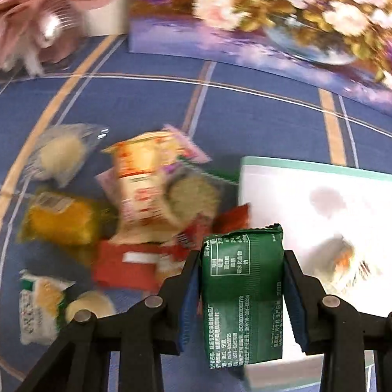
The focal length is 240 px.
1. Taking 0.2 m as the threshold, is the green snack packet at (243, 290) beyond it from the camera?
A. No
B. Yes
A. No
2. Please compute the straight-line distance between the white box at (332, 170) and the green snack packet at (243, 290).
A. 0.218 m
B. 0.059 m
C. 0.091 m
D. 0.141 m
A. 0.218 m
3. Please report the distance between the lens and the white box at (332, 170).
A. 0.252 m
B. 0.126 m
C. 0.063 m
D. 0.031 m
A. 0.252 m
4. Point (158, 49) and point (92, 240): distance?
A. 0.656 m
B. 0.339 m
B. 0.339 m
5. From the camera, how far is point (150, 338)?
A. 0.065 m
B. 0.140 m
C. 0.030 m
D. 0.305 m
A. 0.065 m
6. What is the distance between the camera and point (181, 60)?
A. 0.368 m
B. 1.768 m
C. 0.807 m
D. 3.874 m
A. 0.368 m
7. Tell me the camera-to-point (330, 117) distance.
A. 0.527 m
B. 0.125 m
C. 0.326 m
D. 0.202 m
C. 0.326 m
